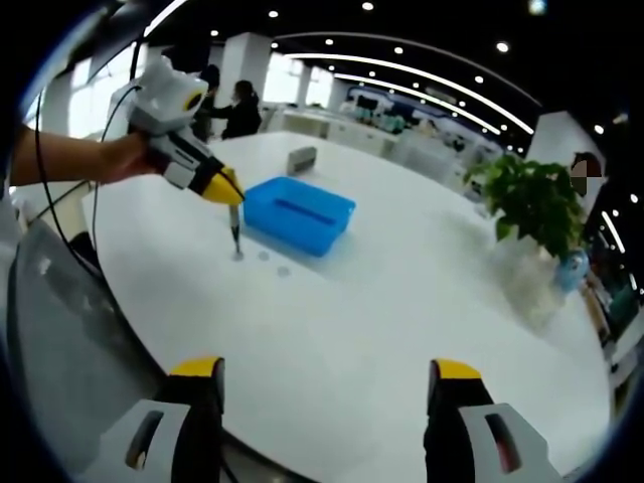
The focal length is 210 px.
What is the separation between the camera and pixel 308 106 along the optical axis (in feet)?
14.163

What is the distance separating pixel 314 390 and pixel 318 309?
10.0 centimetres

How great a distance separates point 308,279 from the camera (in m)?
0.282

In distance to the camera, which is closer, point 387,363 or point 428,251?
point 387,363

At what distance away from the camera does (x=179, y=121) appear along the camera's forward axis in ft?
0.505

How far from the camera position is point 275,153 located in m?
0.701

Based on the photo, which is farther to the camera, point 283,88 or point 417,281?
point 283,88

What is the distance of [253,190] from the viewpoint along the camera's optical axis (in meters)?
0.344

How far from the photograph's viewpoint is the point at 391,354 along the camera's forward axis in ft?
0.716

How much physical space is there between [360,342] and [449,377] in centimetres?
16.0

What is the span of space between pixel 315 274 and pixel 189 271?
17.6cm

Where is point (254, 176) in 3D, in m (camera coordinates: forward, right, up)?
(0.507, -0.184, 0.209)

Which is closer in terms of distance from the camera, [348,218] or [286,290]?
[286,290]

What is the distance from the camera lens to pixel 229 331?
201 millimetres

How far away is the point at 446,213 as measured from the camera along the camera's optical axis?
23.95 inches

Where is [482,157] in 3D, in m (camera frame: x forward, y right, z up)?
(2.831, 2.938, 1.849)

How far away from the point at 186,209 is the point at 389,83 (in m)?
5.549
